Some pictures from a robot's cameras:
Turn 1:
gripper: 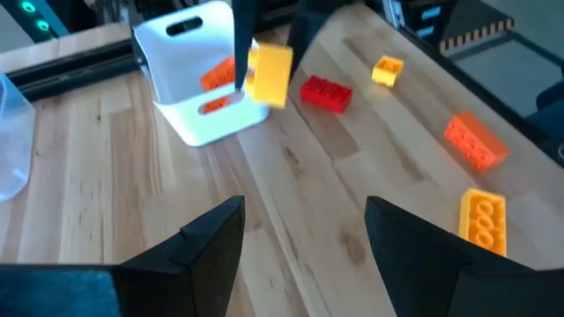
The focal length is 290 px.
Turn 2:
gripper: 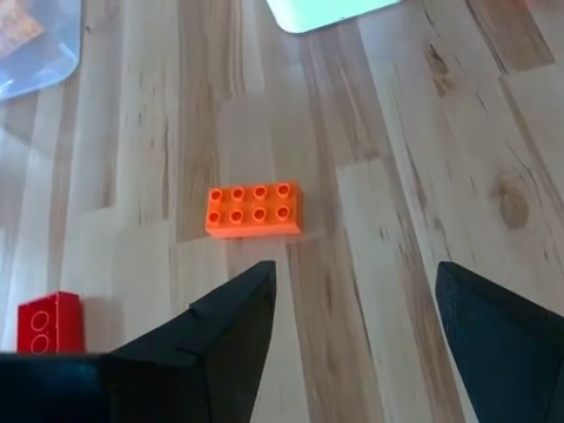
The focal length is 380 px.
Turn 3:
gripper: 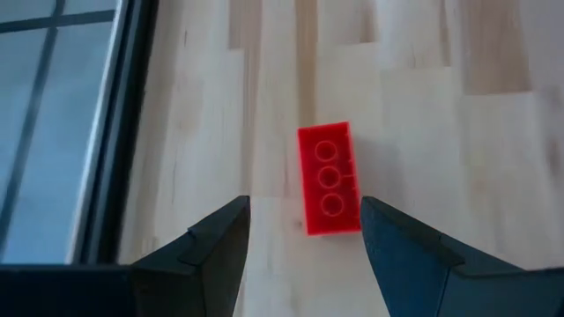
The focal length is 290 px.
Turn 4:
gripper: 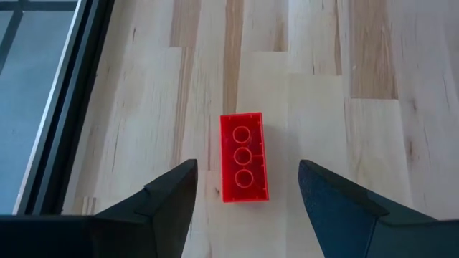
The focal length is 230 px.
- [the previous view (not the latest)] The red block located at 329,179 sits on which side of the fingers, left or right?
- Right.
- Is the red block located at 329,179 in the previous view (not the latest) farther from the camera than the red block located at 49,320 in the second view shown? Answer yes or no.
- No.
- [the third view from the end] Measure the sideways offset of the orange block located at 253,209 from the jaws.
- 6.1 centimeters left.
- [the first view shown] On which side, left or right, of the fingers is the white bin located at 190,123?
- Left.
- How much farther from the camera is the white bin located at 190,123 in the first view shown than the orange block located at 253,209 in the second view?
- 7.6 centimeters.
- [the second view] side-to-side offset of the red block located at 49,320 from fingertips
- 19.9 centimeters left.
